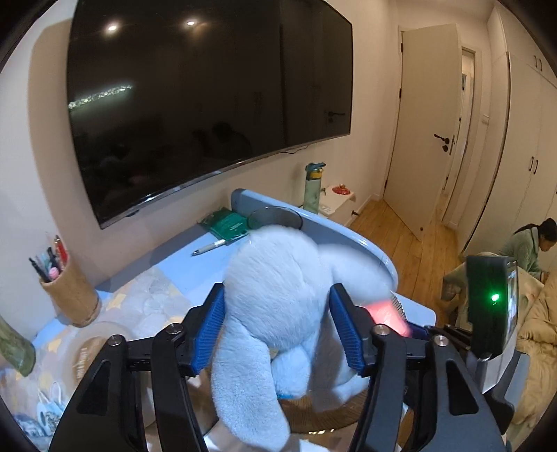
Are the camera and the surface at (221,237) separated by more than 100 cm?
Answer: No.
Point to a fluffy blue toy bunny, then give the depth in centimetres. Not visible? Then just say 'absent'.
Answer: (279,313), 10.4 cm
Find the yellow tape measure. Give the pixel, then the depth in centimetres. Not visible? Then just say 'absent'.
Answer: absent
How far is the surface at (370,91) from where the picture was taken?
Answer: Estimated at 108.8 cm.
